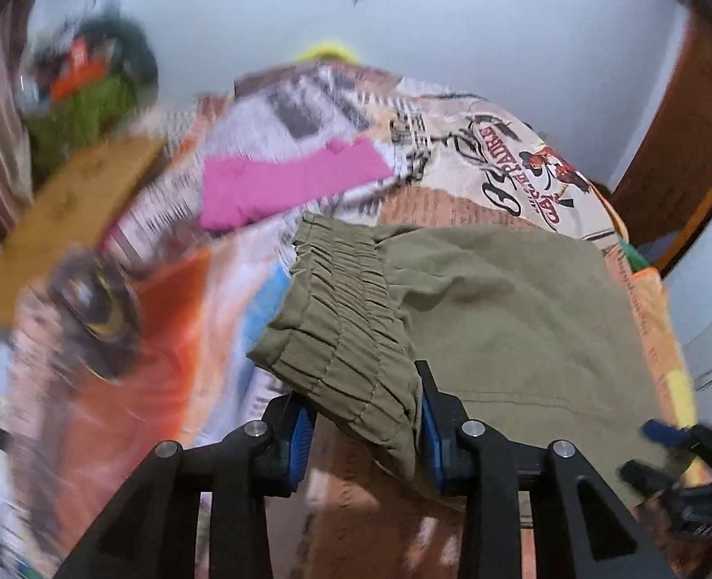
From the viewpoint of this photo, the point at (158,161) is 540 mm away.
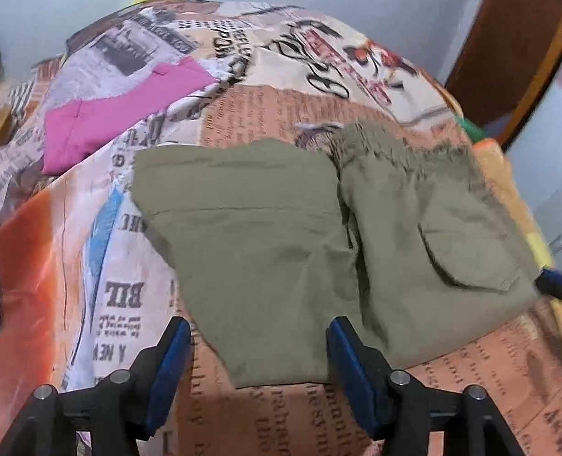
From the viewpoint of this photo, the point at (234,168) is 190 mm away.
